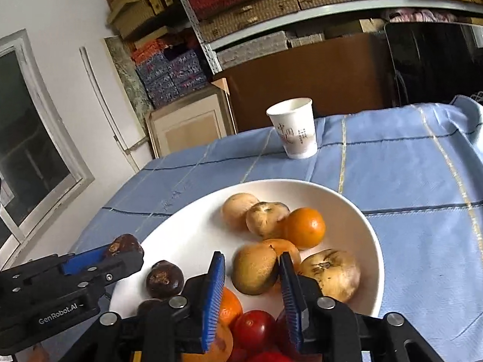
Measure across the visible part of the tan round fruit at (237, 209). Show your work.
True size ≈ 4.3 cm
Edges: (230, 228), (244, 192)
Apparent size = √((244 - 230)² + (228 - 192)²) = 39 px
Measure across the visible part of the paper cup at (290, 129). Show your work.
True size ≈ 5.9 cm
Edges: (276, 131), (314, 126)
Apparent size = √((314 - 276)² + (131 - 126)²) = 38 px
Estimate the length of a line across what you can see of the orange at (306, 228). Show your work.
True size ≈ 3.6 cm
Edges: (289, 215), (321, 240)
Apparent size = √((321 - 289)² + (240 - 215)²) = 41 px
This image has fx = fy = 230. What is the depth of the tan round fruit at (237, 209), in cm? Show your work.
Depth = focal length × true size / apparent size = 230 × 4.3 / 39 = 25.4 cm
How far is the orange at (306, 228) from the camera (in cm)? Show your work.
Depth = focal length × true size / apparent size = 230 × 3.6 / 41 = 20.2 cm
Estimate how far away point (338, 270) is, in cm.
14.1
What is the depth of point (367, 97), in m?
0.944
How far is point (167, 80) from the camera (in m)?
1.344
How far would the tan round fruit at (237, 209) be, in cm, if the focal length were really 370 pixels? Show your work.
Depth = focal length × true size / apparent size = 370 × 4.3 / 39 = 40.8 cm
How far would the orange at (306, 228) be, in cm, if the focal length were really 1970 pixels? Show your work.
Depth = focal length × true size / apparent size = 1970 × 3.6 / 41 = 173.0 cm
